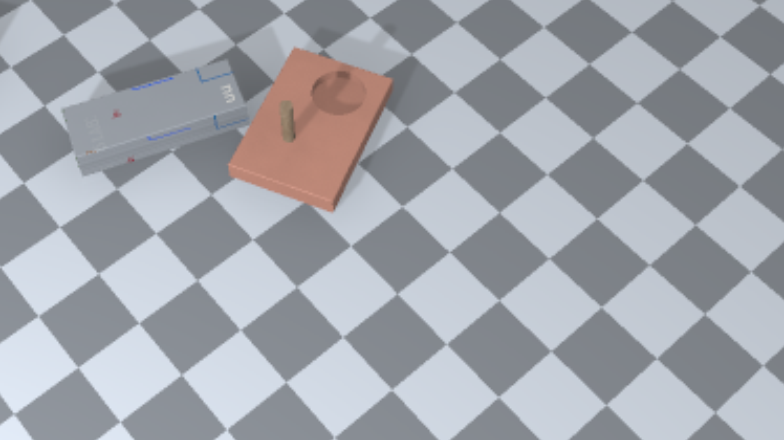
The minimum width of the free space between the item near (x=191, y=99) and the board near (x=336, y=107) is 0.005m.
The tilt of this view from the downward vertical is 30 degrees.
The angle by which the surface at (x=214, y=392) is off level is 0 degrees.
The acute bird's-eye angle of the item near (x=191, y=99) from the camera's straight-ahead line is 66 degrees.
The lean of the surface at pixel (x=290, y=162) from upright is 90 degrees.
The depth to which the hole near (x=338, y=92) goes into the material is 0.008m.
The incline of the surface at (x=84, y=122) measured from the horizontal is 0 degrees.
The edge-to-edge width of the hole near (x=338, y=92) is 0.037m.
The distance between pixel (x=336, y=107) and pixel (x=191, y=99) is 0.097m.
